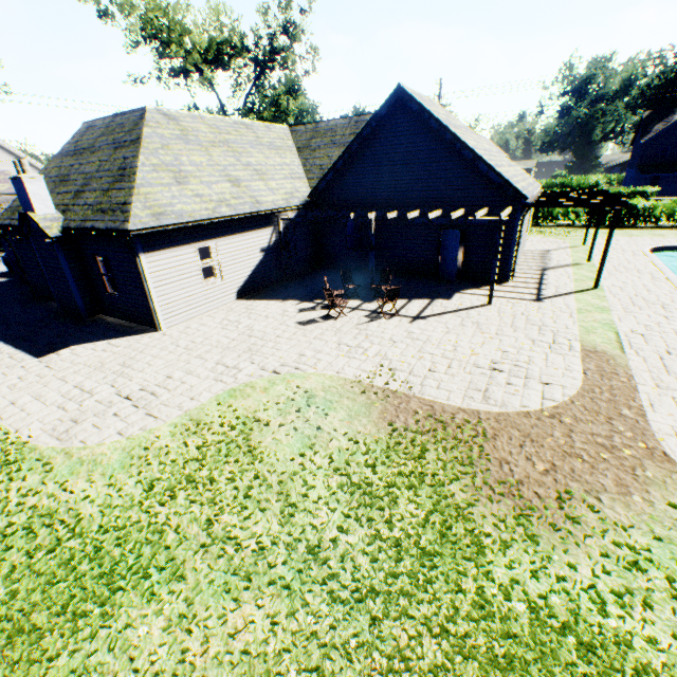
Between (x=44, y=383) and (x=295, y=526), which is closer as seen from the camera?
(x=295, y=526)

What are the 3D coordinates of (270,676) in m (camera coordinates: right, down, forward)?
(-0.69, 3.41, 3.42)

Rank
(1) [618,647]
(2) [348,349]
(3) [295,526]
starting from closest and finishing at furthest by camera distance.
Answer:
(1) [618,647]
(3) [295,526]
(2) [348,349]

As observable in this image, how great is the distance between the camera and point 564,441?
6.15m

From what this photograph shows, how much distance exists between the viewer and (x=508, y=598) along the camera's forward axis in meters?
3.91

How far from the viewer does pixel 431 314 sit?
12.0m

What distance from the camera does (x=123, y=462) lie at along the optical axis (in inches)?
246

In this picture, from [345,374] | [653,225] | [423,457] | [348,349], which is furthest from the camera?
[653,225]

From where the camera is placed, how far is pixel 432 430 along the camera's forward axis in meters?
6.55

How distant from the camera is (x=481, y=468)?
570 cm

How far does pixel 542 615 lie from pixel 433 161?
1524 centimetres

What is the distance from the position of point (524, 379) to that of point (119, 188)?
14.2 meters

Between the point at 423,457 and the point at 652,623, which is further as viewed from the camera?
the point at 423,457

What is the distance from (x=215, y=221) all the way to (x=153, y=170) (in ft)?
9.58

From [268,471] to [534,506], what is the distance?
421cm

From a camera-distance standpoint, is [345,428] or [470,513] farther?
[345,428]

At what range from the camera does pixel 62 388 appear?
8742 millimetres

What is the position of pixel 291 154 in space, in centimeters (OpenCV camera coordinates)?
(-279, -1088, 2006)

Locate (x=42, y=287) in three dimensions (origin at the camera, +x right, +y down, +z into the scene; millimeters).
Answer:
(-13914, -2414, 15930)

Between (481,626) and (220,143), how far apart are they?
761 inches

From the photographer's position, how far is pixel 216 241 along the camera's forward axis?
43.4 ft

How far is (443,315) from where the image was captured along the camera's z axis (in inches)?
467

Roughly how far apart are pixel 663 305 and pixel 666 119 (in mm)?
60768
